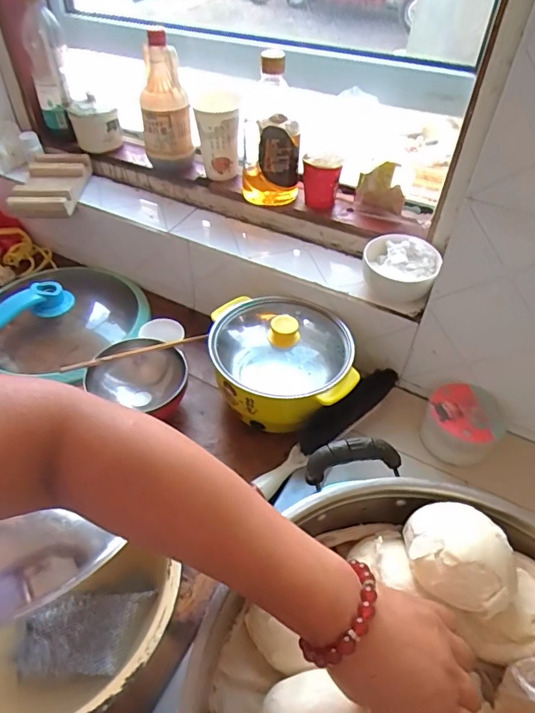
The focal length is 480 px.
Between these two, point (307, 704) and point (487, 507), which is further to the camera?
point (487, 507)

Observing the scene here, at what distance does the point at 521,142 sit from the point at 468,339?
253 mm

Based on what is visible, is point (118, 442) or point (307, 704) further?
point (307, 704)

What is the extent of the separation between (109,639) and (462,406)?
1.643 feet

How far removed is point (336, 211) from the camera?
0.779m

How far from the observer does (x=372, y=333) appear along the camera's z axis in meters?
0.716

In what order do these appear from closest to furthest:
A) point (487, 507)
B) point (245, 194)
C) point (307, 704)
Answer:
point (307, 704)
point (487, 507)
point (245, 194)

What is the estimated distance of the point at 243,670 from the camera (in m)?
0.369

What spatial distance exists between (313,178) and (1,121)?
0.611 m

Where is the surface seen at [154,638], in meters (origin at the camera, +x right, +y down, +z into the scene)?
(-0.104, 0.260, 0.434)

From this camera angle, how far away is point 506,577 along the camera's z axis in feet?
1.150

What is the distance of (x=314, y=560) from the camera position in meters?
0.284

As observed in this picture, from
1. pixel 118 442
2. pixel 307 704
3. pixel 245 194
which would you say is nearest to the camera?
pixel 118 442

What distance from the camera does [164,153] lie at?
0.819 m

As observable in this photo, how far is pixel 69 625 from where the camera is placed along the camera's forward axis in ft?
1.559

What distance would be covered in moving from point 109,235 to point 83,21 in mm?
397

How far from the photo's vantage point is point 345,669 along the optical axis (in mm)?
276

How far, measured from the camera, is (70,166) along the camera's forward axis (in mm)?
861

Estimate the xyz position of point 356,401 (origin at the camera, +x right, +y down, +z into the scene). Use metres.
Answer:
(0.128, 0.064, 0.688)

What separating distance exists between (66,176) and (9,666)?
75.3cm

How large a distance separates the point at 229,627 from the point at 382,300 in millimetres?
468

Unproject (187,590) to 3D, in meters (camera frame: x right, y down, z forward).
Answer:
(-0.092, 0.267, 0.539)

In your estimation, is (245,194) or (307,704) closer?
(307,704)
